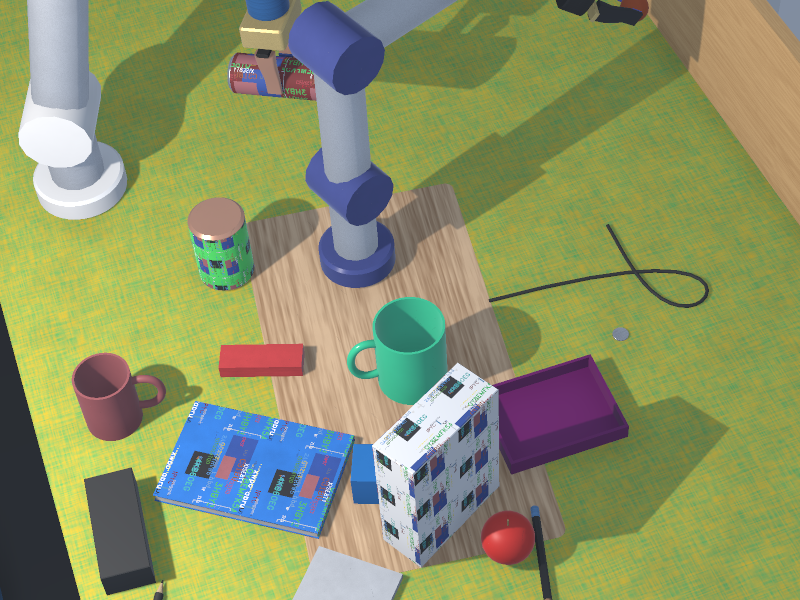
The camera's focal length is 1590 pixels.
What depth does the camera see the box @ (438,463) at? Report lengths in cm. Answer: 171
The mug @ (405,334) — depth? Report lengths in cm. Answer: 200
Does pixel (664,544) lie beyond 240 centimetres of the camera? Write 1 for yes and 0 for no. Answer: 0
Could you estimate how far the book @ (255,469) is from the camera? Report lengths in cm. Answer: 191
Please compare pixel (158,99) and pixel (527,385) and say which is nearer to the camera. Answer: pixel (527,385)
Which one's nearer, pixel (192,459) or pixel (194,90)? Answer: pixel (192,459)
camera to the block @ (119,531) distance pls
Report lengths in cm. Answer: 184
